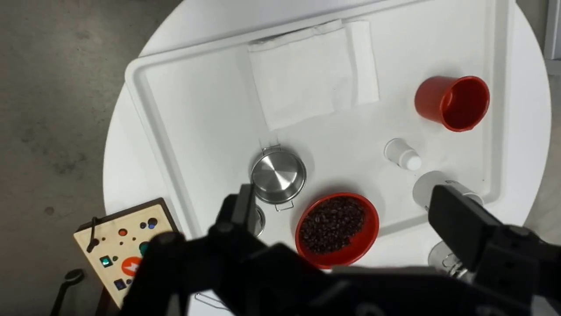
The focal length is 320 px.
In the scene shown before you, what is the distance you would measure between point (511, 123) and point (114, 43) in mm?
1160

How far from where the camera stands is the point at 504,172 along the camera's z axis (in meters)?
0.649

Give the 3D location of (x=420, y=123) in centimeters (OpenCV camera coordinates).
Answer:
(26.4, -6.6, 61.2)

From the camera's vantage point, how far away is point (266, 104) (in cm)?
53.6

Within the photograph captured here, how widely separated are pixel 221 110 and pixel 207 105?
2.5cm

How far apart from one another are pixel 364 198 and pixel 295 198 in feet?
0.420

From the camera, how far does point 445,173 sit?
66.0cm

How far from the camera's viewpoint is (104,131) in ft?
3.870

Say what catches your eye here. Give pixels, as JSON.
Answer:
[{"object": "lid", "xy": [260, 220]}]

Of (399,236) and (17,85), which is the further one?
(17,85)

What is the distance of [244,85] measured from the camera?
1.738 ft

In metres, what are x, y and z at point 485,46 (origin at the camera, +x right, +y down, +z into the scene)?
(0.368, -0.202, 0.578)

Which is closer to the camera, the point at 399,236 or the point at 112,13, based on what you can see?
the point at 399,236

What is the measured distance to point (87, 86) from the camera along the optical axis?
3.669 ft

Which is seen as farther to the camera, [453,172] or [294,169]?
[453,172]

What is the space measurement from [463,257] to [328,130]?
46.1 centimetres

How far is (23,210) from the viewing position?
48.02 inches

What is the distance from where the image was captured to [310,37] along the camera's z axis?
1.681 feet
